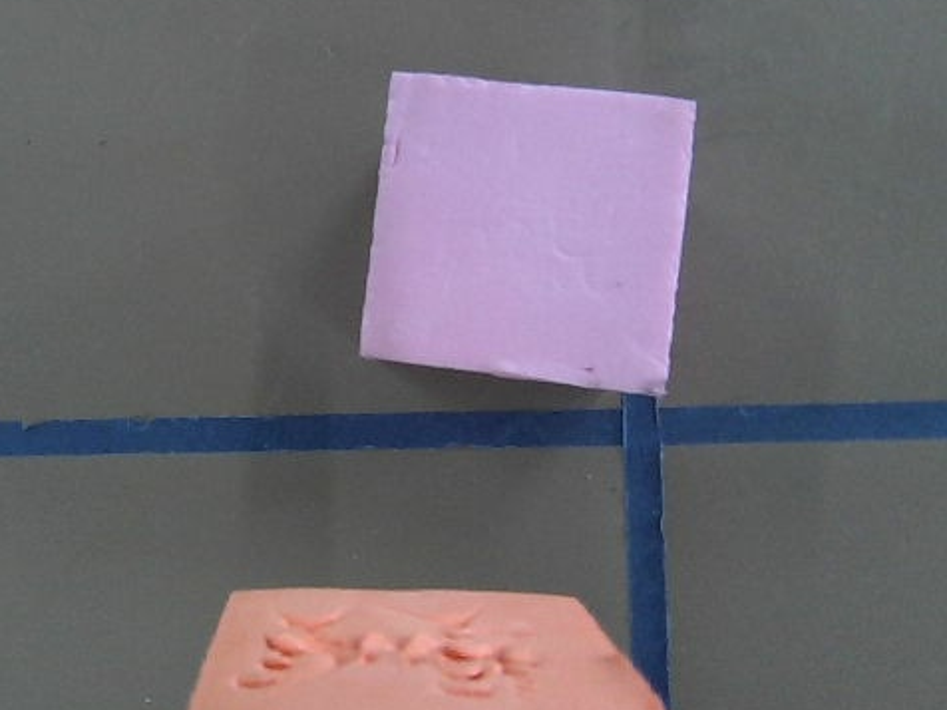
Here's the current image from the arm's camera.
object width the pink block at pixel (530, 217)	6.1 cm
